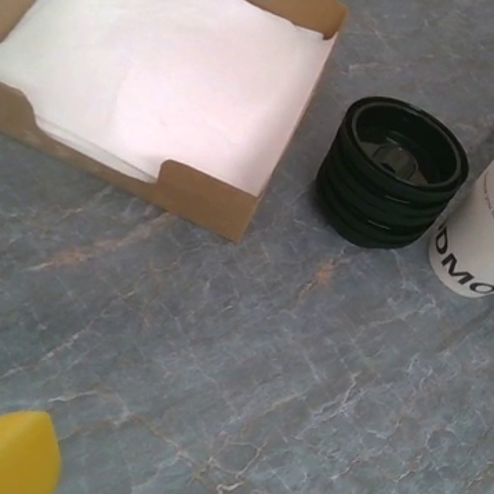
Q1. Seen in the photo, is the cup near (x=491, y=246) positioned left or right of the cardboard box near (x=188, y=193)?
1. right 2. left
A1. 1. right

Q2. If the gripper moves 0.1 metres forward, will its fingertips undershoot the cardboard box near (x=188, y=193)?
1. Yes 2. No
A2. 1. Yes

